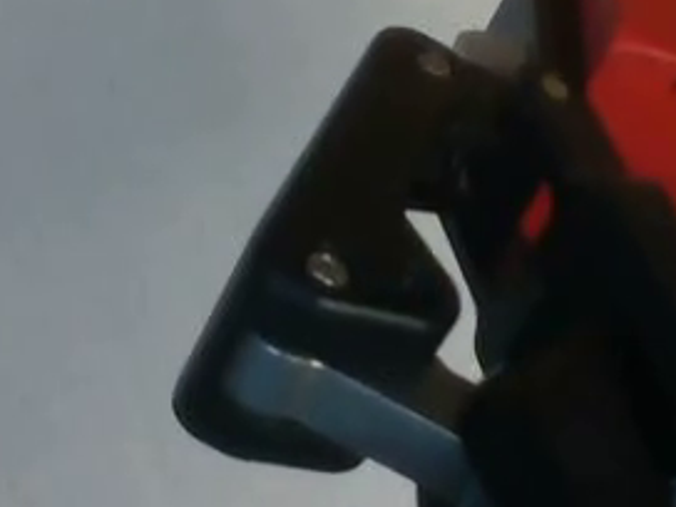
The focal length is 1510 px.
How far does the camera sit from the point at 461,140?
183mm

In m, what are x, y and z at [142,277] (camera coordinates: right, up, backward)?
(-0.056, -0.007, -0.442)

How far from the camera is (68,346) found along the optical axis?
0.451 m

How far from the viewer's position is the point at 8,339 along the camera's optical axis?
1.460 ft

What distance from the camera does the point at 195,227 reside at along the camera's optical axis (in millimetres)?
436

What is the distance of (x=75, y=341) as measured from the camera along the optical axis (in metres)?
0.450

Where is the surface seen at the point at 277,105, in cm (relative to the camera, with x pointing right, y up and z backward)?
(-1.6, 4.0, -41.9)

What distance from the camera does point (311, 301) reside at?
14.6 cm

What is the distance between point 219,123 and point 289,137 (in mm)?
20

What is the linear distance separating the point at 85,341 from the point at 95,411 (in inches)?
1.08

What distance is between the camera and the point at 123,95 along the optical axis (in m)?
0.407

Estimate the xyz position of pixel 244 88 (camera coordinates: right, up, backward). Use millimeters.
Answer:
(-25, 44, -414)

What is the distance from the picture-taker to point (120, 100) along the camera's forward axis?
1.340 feet

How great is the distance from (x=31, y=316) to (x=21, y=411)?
35 millimetres

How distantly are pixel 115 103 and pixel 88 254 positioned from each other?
0.049 metres

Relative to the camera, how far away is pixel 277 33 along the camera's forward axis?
406mm
